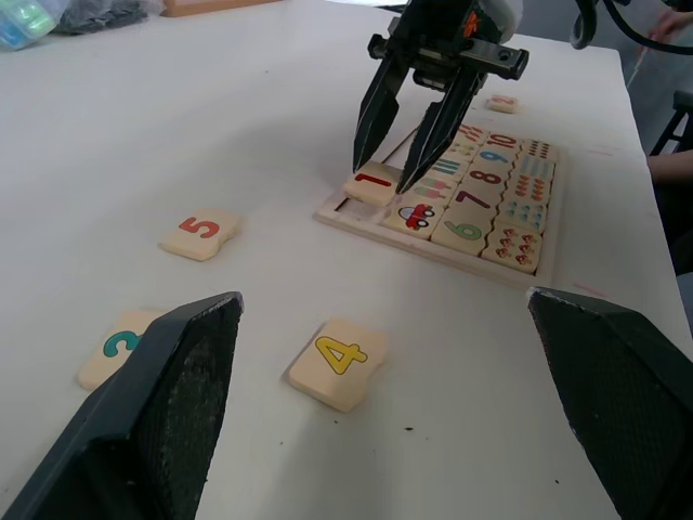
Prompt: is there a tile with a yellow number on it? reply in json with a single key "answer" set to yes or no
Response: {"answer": "yes"}

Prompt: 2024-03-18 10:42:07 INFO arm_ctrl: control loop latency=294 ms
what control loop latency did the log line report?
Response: 294 ms

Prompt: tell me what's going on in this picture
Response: a black robot gripper is holding a wooden number tile over a puzzle tray on a white table, with more loose number tiles lying around and another gripper's jaws in the foreground.

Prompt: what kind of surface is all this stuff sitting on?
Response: it's all on a white tabletop with a few small specks and marks on it.

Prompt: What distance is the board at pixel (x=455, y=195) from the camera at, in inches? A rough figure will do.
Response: 10 inches

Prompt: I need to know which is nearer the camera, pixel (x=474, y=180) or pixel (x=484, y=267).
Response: Pixel (x=484, y=267)

